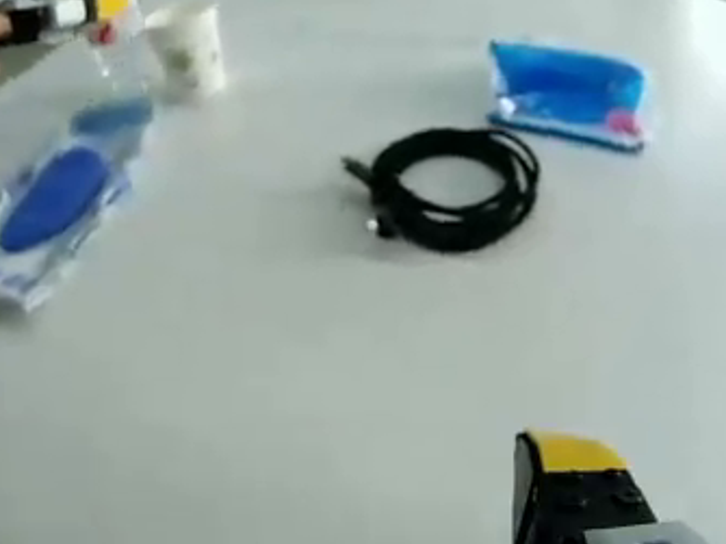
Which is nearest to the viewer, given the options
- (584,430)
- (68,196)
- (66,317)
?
(584,430)

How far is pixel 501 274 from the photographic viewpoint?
0.230 meters

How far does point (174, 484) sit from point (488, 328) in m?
0.153

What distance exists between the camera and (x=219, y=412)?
0.607 feet

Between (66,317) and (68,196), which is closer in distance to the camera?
(66,317)

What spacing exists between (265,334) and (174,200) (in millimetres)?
127

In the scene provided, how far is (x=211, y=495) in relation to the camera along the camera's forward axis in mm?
161

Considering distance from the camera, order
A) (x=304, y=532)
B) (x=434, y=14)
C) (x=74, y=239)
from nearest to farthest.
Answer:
(x=304, y=532), (x=74, y=239), (x=434, y=14)

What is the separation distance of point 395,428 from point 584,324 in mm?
106

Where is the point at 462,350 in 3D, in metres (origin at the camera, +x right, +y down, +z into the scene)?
(0.046, 0.035, 0.204)

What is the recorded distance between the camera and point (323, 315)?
0.718 ft

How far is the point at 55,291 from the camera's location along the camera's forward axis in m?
0.230

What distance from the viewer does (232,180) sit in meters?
0.289

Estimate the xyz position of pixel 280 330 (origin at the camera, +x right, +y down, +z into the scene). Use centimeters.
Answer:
(-3.8, 2.8, 21.3)

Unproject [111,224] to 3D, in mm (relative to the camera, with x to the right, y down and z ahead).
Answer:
(-163, -30, 267)

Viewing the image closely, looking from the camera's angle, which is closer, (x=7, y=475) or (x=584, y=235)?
(x=7, y=475)

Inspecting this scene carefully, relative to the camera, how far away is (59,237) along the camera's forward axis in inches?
9.88

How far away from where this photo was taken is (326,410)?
0.186 meters

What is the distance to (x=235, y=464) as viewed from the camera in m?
0.170

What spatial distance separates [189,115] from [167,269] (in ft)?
0.584

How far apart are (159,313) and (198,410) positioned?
6.3 cm

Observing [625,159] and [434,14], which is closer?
[625,159]

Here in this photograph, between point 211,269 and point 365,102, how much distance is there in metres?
0.190
